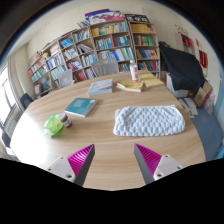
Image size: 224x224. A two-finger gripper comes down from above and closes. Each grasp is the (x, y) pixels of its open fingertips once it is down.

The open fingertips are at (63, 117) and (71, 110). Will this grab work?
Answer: No

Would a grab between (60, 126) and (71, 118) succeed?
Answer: No

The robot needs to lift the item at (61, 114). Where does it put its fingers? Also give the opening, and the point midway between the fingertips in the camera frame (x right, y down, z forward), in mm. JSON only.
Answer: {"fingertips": [[59, 122], [68, 115]], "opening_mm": 76, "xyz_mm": [-298, 46, 487]}

